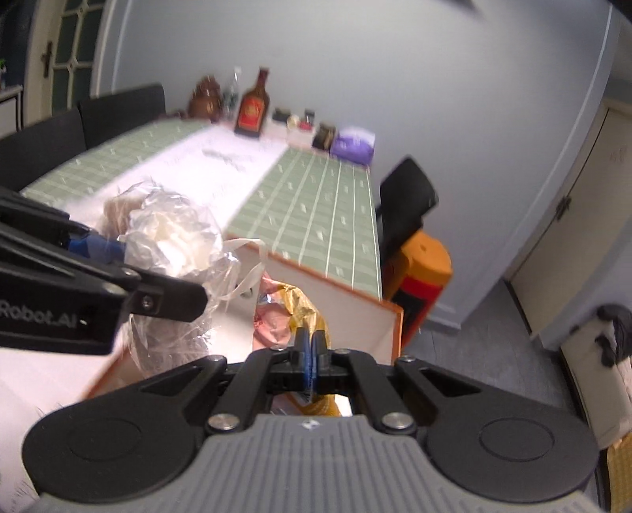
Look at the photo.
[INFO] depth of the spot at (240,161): 76.8 cm
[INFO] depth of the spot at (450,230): 125.5 cm
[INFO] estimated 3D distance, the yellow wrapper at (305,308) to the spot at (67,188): 63.3 cm
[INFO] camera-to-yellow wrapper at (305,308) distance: 15.0 cm
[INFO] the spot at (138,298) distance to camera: 9.2 cm
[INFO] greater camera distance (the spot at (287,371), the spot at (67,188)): The spot at (67,188)
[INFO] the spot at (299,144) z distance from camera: 102.2 cm
